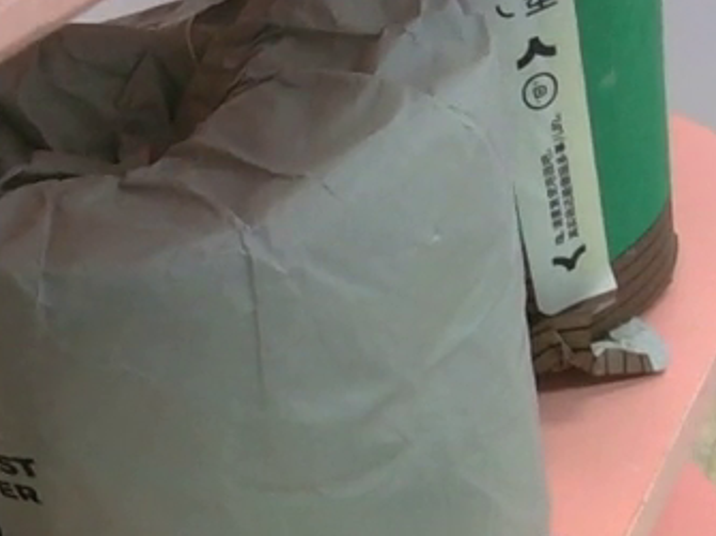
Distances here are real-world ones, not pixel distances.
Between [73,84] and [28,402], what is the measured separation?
6.3cm

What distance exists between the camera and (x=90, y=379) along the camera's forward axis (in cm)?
10.4

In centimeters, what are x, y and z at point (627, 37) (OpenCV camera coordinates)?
(5.7, -4.9, 20.8)

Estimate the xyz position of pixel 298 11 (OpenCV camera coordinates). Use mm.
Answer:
(-9, -37, 137)

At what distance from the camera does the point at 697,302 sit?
25.2cm

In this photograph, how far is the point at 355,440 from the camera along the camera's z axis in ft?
0.417

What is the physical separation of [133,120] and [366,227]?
5.0cm

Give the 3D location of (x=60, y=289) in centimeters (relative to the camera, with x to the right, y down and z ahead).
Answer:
(-3.2, 0.2, 9.8)

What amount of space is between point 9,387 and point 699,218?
0.225 meters

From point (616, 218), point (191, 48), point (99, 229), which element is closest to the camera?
point (99, 229)

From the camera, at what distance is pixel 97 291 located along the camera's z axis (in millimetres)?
99

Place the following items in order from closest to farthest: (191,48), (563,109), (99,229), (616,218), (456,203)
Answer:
(99,229) < (456,203) < (191,48) < (563,109) < (616,218)

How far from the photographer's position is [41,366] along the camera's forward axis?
10.2cm

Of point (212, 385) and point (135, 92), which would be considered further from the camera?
point (135, 92)

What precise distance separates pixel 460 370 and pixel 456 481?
0.80 inches

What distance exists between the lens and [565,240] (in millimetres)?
218

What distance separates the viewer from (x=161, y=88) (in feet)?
0.487

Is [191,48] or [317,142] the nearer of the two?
[317,142]

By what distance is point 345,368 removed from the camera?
4.75 inches

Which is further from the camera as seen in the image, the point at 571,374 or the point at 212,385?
the point at 571,374

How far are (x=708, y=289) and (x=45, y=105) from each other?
18.3 cm

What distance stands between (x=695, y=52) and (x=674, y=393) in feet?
0.723

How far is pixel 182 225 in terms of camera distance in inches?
4.15
